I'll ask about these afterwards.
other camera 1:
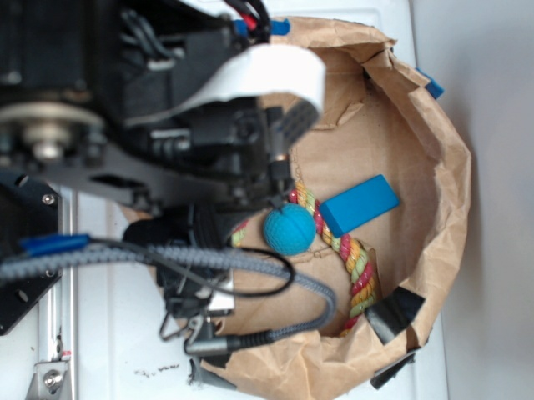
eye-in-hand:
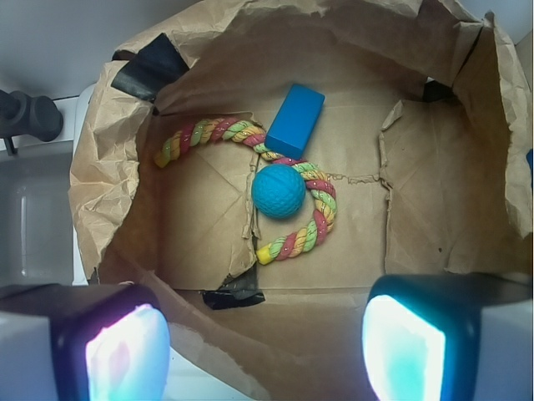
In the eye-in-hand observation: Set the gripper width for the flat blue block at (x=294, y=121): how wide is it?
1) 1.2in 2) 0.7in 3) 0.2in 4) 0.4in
1
